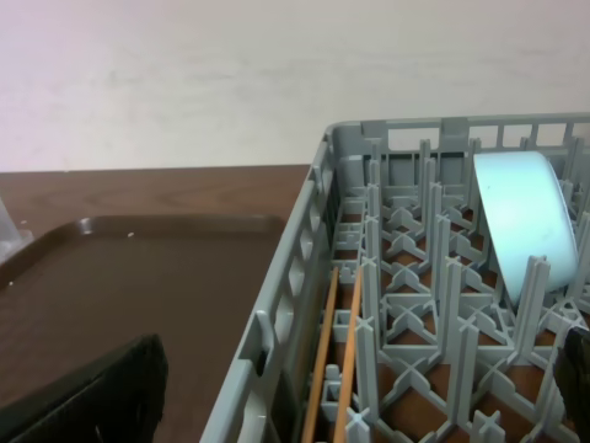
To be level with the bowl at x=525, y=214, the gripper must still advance 17 cm.
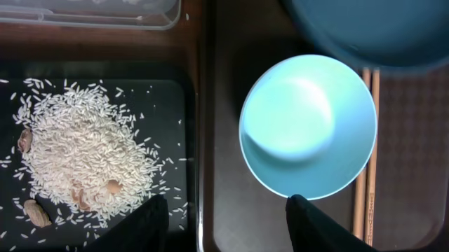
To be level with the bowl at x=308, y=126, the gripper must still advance 14 cm.
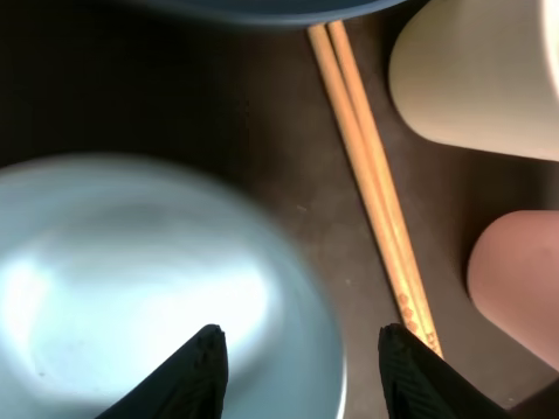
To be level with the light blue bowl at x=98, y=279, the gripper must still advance 4 cm.
